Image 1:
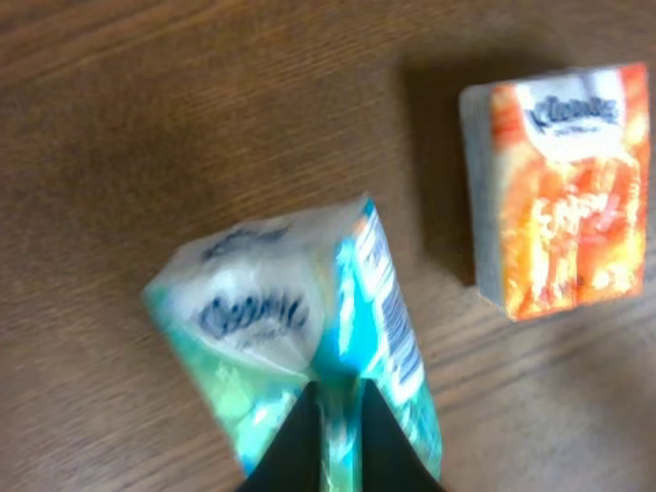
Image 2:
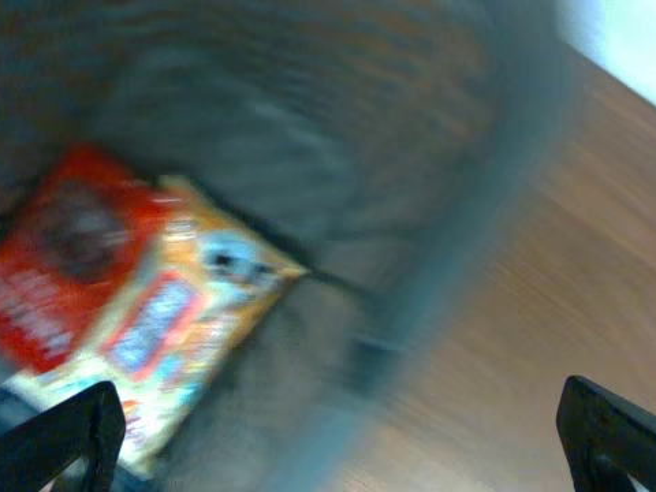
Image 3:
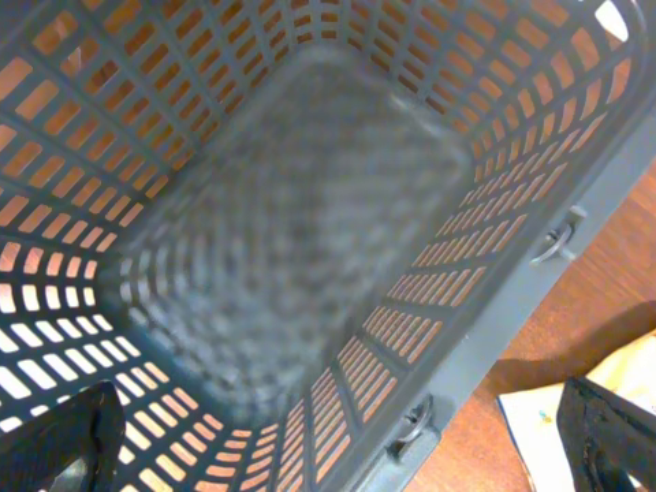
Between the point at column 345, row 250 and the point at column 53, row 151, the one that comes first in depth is the point at column 53, row 151.
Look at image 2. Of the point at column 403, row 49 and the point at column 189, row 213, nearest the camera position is the point at column 189, row 213.
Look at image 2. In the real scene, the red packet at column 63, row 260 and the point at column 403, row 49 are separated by 362 millimetres, point to point.
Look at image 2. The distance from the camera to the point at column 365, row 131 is 432 millimetres.
